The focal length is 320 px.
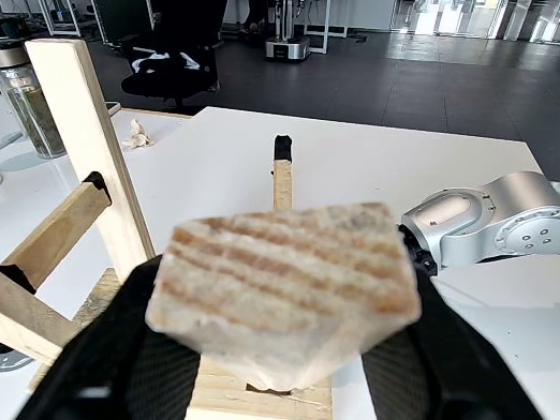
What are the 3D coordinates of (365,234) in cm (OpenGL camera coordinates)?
(1.7, -0.5, -6.6)

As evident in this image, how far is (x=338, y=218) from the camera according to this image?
0.069m

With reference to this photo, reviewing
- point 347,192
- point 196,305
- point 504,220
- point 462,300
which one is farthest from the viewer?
point 347,192

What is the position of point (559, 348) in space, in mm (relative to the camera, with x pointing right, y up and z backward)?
(261, -130, -297)

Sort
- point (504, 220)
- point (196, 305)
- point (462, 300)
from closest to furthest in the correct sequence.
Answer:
point (196, 305)
point (504, 220)
point (462, 300)

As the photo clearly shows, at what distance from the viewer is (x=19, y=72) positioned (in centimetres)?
52.2

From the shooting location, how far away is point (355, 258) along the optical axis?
0.207ft

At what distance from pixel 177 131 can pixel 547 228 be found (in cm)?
62.8

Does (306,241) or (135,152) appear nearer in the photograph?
(306,241)

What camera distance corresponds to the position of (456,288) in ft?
1.156

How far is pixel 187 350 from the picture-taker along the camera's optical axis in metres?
0.068

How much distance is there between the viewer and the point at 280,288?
0.199ft

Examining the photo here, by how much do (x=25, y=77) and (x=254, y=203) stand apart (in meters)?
0.423

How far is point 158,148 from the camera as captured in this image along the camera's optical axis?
0.625m

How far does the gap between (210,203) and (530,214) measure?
372mm

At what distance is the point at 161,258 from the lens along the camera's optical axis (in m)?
0.073

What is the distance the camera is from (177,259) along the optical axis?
65 mm

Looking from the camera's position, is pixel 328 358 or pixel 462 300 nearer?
pixel 328 358

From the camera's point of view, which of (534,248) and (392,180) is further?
(392,180)

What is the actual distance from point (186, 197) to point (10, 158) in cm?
37.1

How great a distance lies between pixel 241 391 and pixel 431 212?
210mm

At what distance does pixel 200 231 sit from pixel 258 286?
0.058ft

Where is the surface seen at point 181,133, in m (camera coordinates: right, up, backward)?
(-0.203, 0.157, -0.680)
